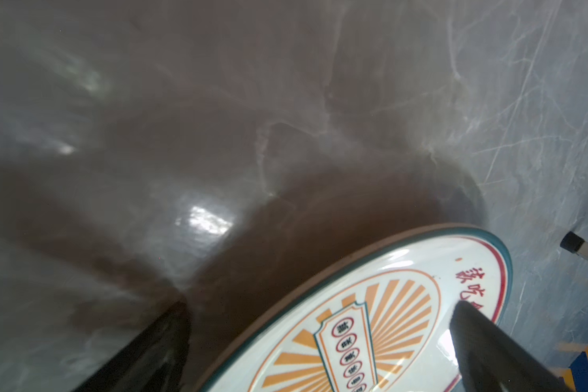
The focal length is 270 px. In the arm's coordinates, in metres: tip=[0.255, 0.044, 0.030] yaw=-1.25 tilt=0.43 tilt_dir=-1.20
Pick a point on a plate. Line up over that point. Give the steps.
Plate: at (351, 343)
Going straight down, the gripper lands at: (297, 271)
Offset right in the picture ≈ 0.023 m
Offset up in the picture ≈ -0.047 m
Picture right, in the arm's axes = (cos(yaw), sin(yaw)) = (cos(-1.25), sin(-1.25)) = (0.315, -0.949)
Picture up, in the arm's axes = (-sin(yaw), cos(yaw)) = (0.949, 0.315)
Move = offset right × picture right + offset up × picture up = 0.023 × (0.315, -0.949) + (-0.047) × (0.949, 0.315) = (-0.037, -0.037) m
Goal = tip + move = (0.255, 0.044) + (-0.037, -0.037) = (0.218, 0.007) m
Length of the move = √((-0.037)² + (-0.037)²) = 0.052 m
Lined up before moving (within 0.02 m)? 0.052 ≥ 0.02, so no
